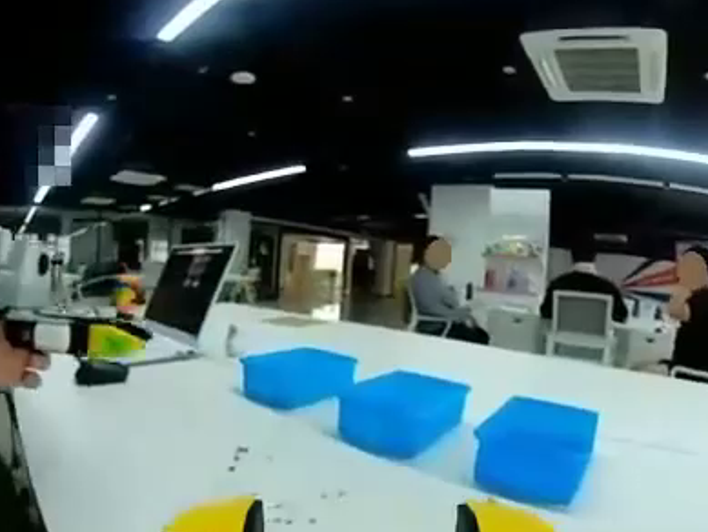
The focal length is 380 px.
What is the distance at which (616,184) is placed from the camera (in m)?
4.160

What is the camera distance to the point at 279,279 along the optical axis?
468.0 centimetres

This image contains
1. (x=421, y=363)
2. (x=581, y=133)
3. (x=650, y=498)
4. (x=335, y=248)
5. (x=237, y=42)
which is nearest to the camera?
(x=650, y=498)

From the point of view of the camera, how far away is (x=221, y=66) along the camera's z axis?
2.772 meters

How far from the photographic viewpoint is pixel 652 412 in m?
0.520

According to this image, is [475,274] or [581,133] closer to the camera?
[581,133]

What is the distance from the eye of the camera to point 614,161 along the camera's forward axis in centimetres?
359.0

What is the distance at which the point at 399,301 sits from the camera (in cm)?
455.4

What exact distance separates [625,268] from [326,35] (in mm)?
4304

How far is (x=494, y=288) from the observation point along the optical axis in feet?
12.979

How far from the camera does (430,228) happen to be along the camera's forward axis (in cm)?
462.4

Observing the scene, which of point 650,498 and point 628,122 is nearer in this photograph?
point 650,498

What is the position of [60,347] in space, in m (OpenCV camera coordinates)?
(-0.245, 0.057, 0.248)

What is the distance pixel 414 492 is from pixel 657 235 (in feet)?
17.218

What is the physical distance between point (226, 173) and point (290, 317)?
3949mm

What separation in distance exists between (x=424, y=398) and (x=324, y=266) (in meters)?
4.103

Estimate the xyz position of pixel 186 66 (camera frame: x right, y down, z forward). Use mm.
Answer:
(-1385, -1736, 2724)

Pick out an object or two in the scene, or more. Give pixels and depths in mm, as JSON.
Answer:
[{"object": "resistors", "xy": [288, 520], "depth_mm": 251}]
